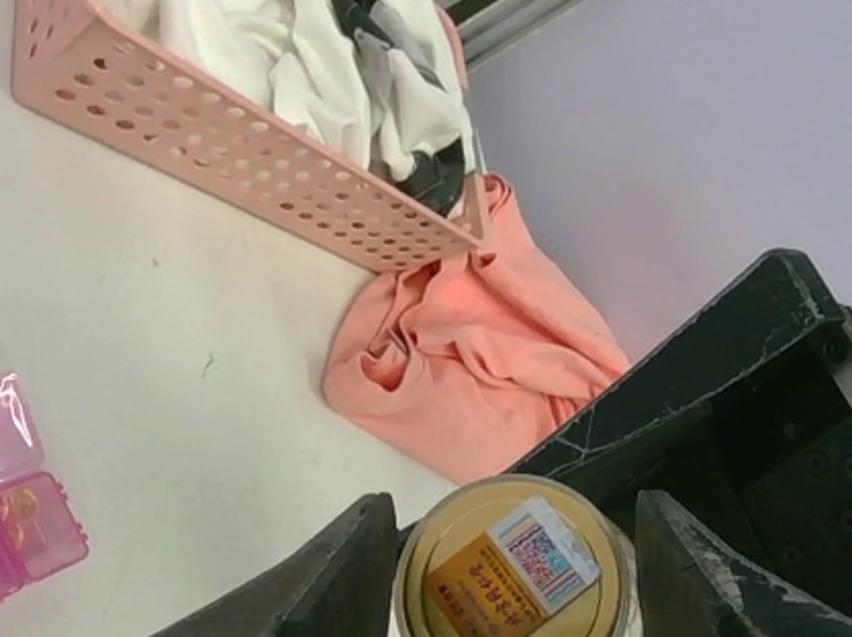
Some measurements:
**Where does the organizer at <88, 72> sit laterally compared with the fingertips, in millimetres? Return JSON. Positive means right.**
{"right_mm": -193}

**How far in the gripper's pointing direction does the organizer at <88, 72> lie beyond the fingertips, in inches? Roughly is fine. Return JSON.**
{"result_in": 10}

